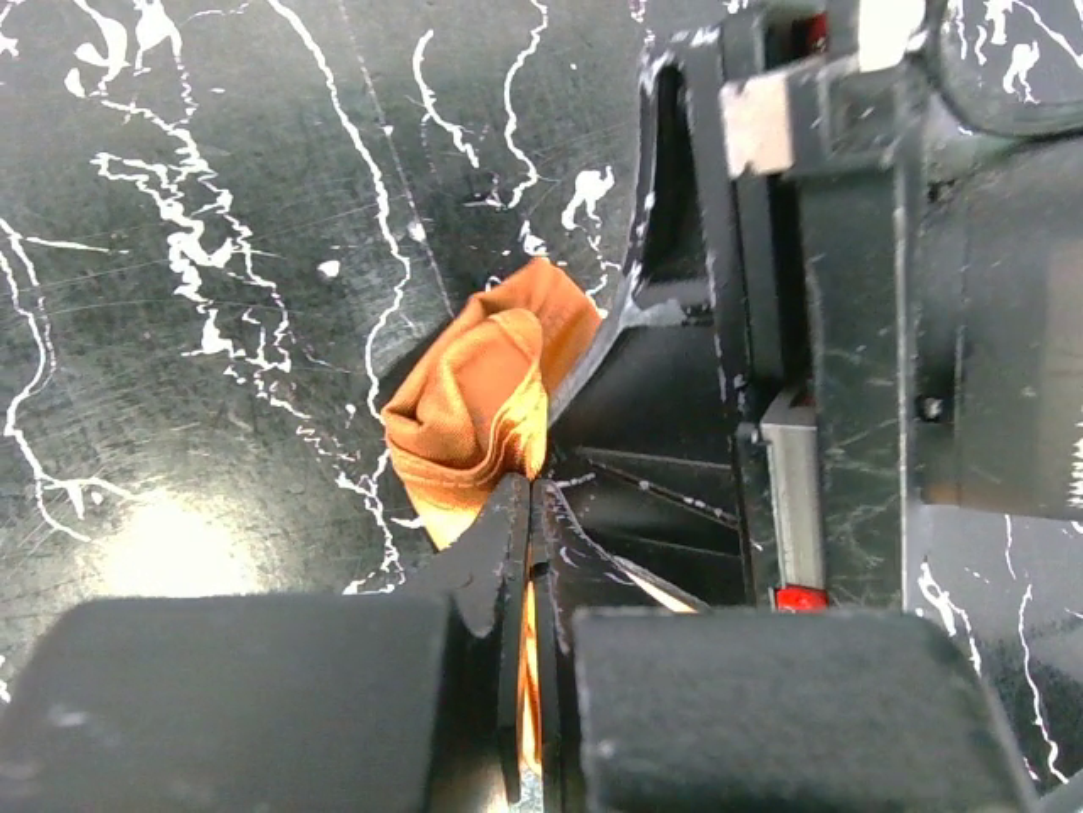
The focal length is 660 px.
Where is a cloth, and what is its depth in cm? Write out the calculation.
Location: (467, 414)
Endpoints: (410, 499), (581, 293)
Span in pixels = sqrt((581 - 410)^2 + (499 - 293)^2) = 268 px
Physical span: about 7.3 cm
Distance from the camera = focal length * physical span / span in pixels = 660 * 7.3 / 268 = 18.0 cm
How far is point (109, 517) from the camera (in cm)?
17.1
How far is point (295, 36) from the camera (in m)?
0.180
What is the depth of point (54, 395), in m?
0.167
